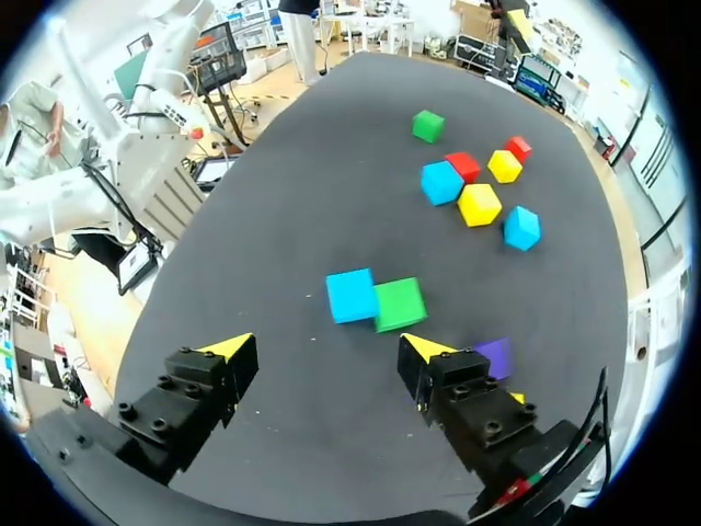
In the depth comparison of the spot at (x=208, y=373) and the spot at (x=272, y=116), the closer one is the spot at (x=208, y=373).
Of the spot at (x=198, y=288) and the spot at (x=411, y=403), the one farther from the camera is the spot at (x=198, y=288).
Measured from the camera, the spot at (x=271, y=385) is 154mm away.
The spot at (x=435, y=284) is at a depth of 180mm.
